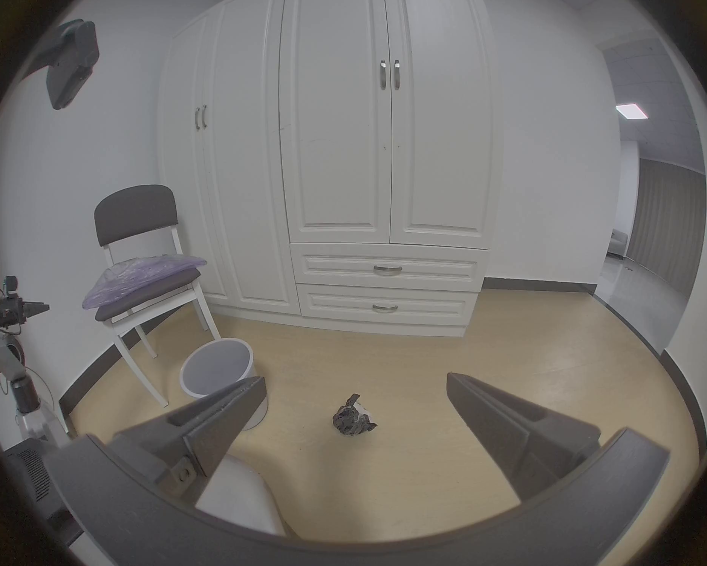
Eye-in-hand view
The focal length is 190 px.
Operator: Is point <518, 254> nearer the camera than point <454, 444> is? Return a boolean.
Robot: False
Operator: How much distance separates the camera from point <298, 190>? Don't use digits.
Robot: Sixty-six centimetres
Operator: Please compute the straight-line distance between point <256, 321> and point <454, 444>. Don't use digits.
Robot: One hundred six centimetres
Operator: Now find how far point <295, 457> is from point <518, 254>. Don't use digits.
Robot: One hundred sixty-seven centimetres
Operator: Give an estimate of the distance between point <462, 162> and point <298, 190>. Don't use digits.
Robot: Fifty-nine centimetres
